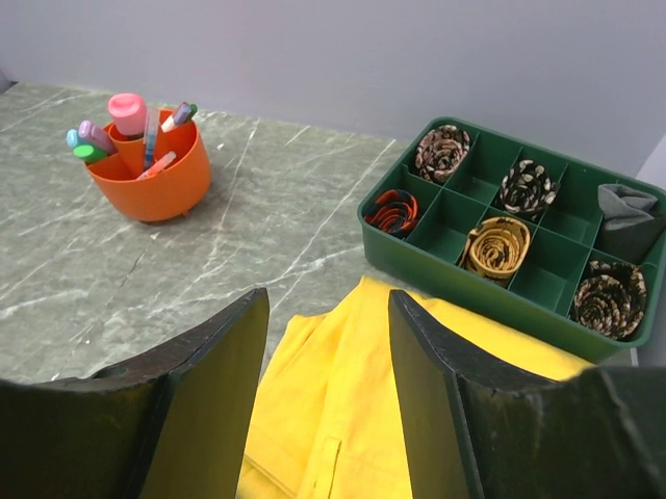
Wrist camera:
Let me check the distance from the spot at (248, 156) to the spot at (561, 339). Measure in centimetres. It's about 50.7 centimetres.
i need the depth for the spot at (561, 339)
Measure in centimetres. Around 39.6 centimetres.
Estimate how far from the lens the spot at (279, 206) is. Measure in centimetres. 59.0 centimetres from the camera.
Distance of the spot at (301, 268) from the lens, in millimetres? It's roughly 522 millimetres from the lens.
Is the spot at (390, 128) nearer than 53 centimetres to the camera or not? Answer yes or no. no
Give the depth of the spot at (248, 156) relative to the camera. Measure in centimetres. 65.8 centimetres, roughly.
